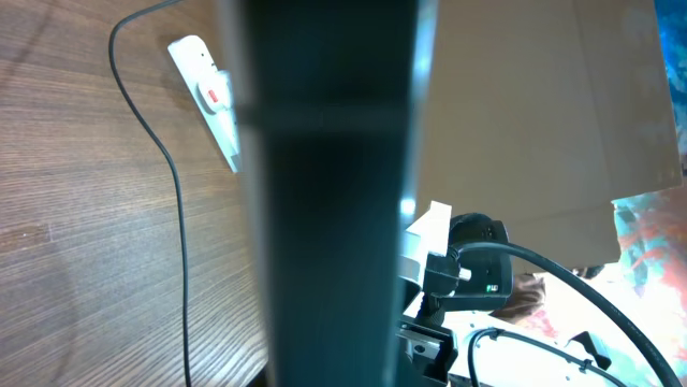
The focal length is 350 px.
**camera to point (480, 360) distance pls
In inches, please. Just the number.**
11.5

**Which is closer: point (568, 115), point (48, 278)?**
point (48, 278)

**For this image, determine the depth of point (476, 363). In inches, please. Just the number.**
11.4

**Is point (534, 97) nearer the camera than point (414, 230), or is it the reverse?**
point (414, 230)

